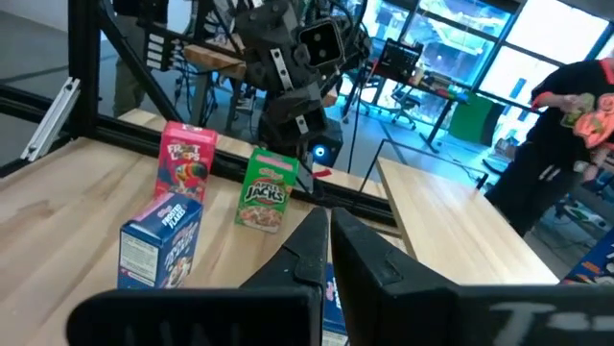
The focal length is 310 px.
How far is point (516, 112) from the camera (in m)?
3.97
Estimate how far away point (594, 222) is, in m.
3.04
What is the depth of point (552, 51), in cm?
382.0
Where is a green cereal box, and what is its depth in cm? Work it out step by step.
Location: (271, 172)
Edge pixels: (243, 184), (289, 197)
Size in the image = √((289 - 243)² + (197 - 184)²) = 48 px
True size ≈ 7.1 cm
Depth = focal length × true size / size in the image = 310 × 7.1 / 48 = 45.9 cm
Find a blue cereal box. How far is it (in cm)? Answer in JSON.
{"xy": [158, 235], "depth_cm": 26.6}
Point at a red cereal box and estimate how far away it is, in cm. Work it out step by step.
Location: (188, 142)
Edge pixels: (159, 158), (210, 166)
Size in the image = √((210 - 159)² + (166 - 158)²) = 52 px
True size ≈ 7.3 cm
Depth = focal length × true size / size in the image = 310 × 7.3 / 52 = 43.5 cm
